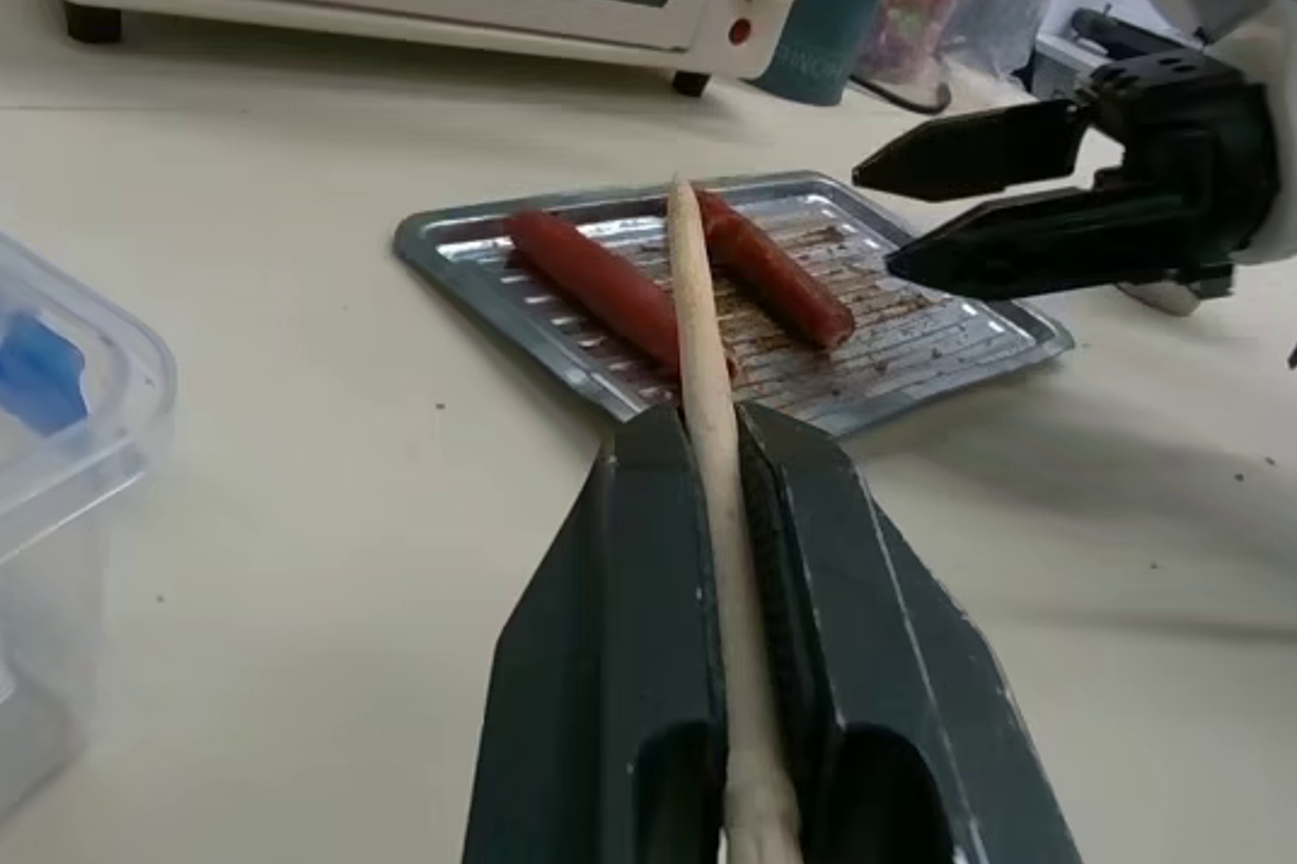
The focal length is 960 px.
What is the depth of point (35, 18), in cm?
33.2
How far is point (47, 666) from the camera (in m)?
0.138
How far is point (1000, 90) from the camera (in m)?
0.703
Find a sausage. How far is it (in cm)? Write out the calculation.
Position in the image: (577, 265)
Edges: (586, 308), (625, 259)
Size in pixels = sqrt((625 - 586)^2 + (308 - 259)^2) = 63 px
Physical size ≈ 1.8 cm
Depth = focal length * physical size / size in pixels = 960 * 1.8 / 63 = 27.4 cm
